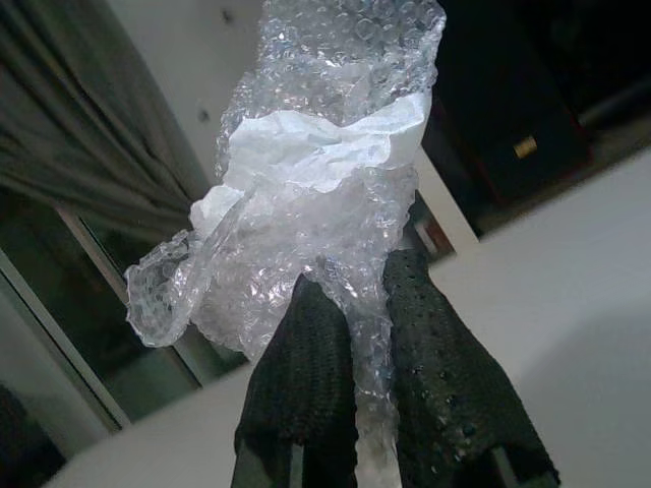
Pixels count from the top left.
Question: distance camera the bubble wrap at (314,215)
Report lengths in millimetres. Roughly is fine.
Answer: 108 mm

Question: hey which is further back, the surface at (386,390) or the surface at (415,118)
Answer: the surface at (415,118)

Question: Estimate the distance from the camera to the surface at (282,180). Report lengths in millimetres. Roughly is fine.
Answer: 117 mm

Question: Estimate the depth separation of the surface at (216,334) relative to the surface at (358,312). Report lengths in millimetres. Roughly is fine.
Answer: 46 mm

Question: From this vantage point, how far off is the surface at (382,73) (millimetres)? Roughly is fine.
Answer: 124 mm

